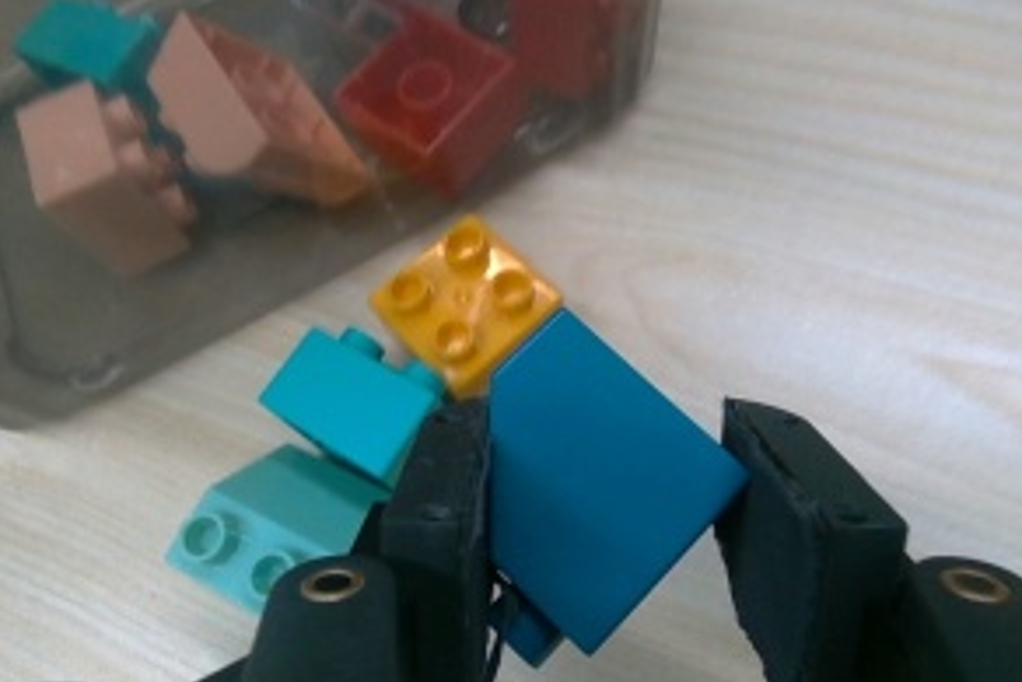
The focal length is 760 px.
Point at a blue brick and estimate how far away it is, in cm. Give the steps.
Position in the image: (614, 480)
Edge pixels: (492, 405), (671, 566)
Size in the image = √((671 - 492)² + (566 - 405)²) = 241 px
True size ≈ 2.9 cm
Distance from the camera = focal length · true size / size in the image = 760 · 2.9 / 241 = 9.1 cm
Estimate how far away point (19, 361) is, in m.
0.158
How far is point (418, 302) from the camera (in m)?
0.164
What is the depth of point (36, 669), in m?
0.168
